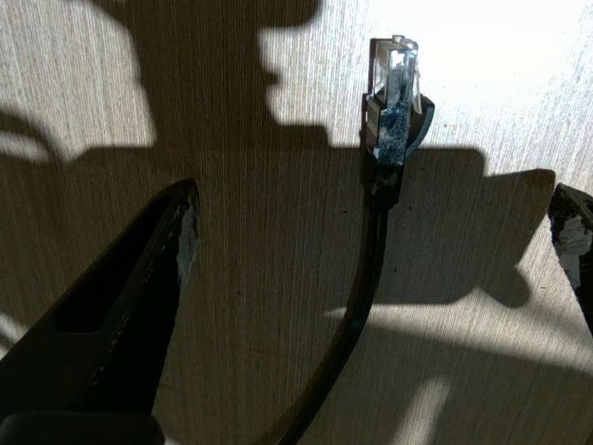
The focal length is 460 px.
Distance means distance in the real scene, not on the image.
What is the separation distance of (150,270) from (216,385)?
112mm

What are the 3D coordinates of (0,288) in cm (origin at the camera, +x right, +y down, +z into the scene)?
(-10.7, 2.4, 17.7)

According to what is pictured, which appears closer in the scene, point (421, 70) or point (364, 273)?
point (421, 70)

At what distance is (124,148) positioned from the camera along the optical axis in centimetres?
14.3

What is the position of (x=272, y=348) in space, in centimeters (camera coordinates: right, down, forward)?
(-0.9, 4.7, 17.6)

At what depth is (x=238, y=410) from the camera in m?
0.196

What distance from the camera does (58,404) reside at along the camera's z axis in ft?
0.218

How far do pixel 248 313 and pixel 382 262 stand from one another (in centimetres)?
5.5

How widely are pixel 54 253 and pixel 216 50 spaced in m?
0.094

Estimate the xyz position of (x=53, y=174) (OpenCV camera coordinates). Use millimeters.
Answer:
(-75, -15, 151)

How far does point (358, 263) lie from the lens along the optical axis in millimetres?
150

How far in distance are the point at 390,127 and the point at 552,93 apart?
0.045m

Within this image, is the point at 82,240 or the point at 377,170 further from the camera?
the point at 82,240

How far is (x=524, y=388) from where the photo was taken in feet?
0.547

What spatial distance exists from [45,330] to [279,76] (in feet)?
0.267

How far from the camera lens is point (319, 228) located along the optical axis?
14.7cm

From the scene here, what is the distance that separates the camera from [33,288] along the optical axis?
17.5 centimetres

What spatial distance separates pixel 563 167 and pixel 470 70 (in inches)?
1.58

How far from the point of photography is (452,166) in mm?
129

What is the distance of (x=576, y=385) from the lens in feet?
0.535
